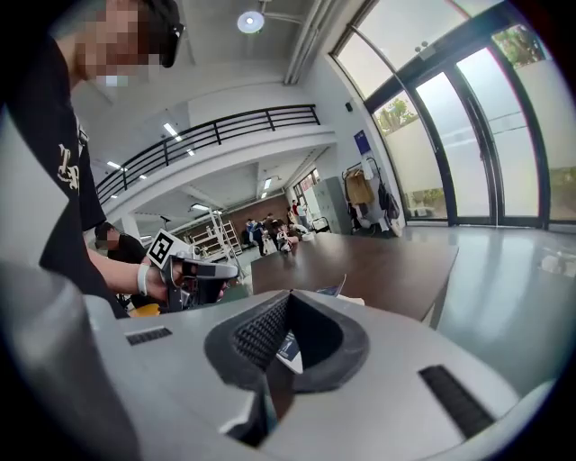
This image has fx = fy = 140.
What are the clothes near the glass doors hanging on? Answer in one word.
Rack

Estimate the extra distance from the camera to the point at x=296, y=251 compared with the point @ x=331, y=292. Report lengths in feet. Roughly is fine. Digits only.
2

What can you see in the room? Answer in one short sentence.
I can see a person holding a gripper device, a brown table, clothes on a rack, a balcony railing, large glass doors and some people in the background.

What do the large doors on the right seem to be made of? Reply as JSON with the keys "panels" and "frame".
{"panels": "glass", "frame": "metal"}

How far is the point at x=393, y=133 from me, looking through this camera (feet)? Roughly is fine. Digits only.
6

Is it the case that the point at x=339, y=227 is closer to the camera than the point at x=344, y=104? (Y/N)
N

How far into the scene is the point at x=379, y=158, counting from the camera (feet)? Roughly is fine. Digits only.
7

